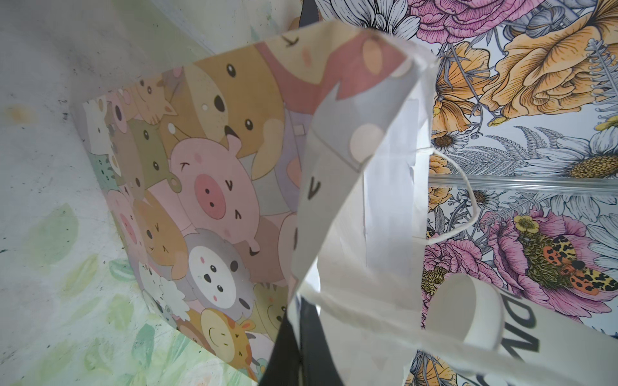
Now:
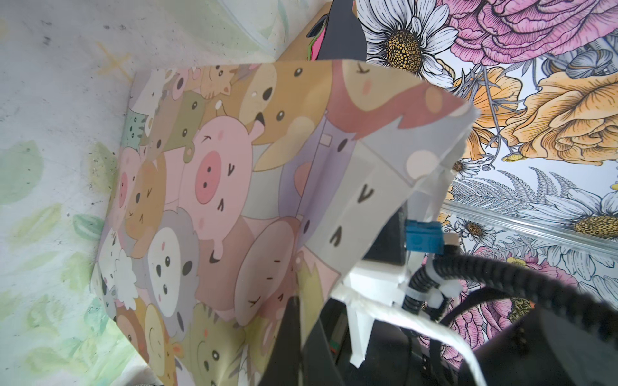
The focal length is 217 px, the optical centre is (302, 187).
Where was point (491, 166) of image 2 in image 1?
[478, 133]
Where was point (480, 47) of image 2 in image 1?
[443, 28]
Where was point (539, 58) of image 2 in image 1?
[499, 26]
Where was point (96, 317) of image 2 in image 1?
[141, 351]
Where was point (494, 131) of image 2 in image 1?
[474, 100]
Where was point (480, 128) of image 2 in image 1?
[460, 100]
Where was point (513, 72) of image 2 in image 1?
[478, 43]
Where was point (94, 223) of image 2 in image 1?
[127, 265]
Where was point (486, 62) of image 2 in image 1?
[452, 39]
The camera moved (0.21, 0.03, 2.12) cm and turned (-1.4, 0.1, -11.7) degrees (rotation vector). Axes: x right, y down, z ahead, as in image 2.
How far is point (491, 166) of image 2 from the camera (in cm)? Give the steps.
Same point in image 1: (478, 133)
Lens distortion: small
Corrected for the turn = (478, 133) rotated by (1.4, -0.1, 11.7) degrees = (486, 164)
Shift in x = 486 - 491 = -5 px, too small to triangulate
Estimated depth: about 62.7 cm
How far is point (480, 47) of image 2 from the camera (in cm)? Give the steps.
Same point in image 1: (443, 28)
Lens distortion: small, but non-square pixels can throw off triangulation
Estimated depth: about 42.4 cm
